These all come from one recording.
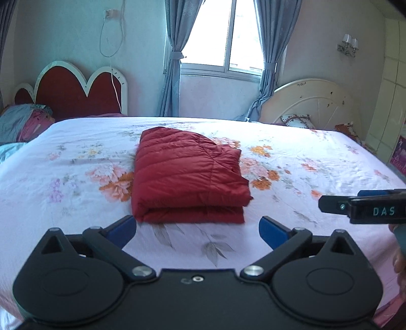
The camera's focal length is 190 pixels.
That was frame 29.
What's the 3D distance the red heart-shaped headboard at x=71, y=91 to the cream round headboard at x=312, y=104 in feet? 7.5
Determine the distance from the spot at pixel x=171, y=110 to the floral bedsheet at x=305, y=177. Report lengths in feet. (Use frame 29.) 4.1
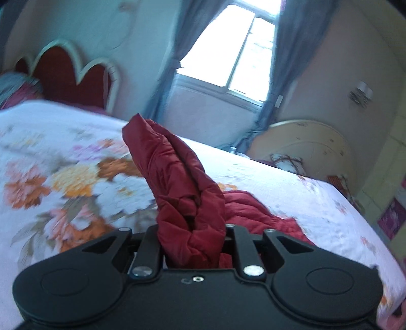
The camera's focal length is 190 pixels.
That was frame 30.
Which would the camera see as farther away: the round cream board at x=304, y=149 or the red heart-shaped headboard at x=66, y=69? round cream board
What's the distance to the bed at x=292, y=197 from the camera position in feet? 2.1
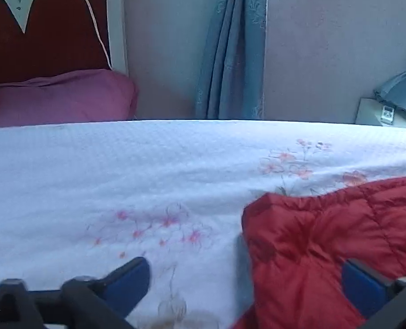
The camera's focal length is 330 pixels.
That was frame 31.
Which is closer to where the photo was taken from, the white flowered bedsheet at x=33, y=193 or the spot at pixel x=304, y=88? white flowered bedsheet at x=33, y=193
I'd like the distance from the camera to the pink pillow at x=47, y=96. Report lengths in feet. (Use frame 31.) 3.2
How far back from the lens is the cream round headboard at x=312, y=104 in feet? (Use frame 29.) 5.3
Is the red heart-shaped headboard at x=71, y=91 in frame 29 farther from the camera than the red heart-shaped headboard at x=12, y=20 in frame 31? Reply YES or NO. YES.
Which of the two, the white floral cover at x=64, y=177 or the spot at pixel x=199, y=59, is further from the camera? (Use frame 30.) spot at pixel x=199, y=59
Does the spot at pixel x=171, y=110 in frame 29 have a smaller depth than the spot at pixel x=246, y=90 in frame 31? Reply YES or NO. NO.
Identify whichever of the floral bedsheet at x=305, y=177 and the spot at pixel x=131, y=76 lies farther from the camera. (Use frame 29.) spot at pixel x=131, y=76
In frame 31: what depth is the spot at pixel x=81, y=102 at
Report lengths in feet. 3.1
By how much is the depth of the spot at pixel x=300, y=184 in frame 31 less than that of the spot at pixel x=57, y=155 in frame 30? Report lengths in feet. 0.3
